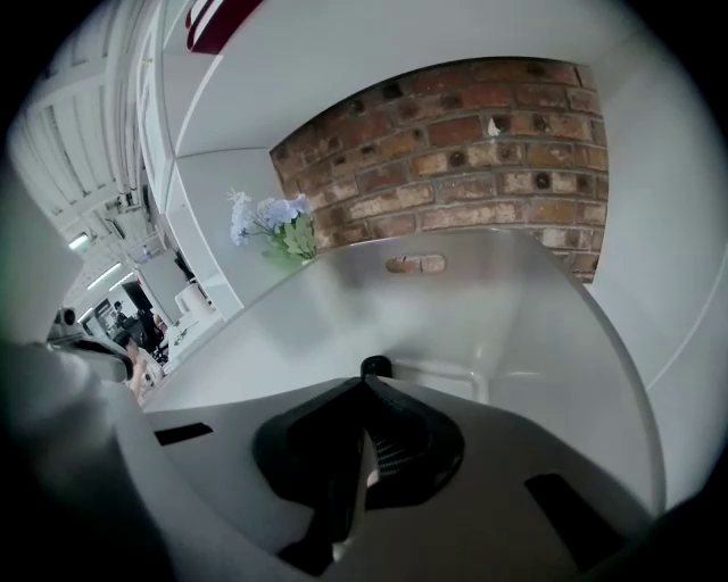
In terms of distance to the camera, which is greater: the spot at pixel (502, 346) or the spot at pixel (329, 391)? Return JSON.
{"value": "spot at pixel (502, 346)"}
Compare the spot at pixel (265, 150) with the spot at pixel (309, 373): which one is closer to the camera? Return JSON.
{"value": "spot at pixel (309, 373)"}
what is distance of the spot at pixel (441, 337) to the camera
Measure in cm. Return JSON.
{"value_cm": 26.1}
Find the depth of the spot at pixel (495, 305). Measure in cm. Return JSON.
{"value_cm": 18.1}
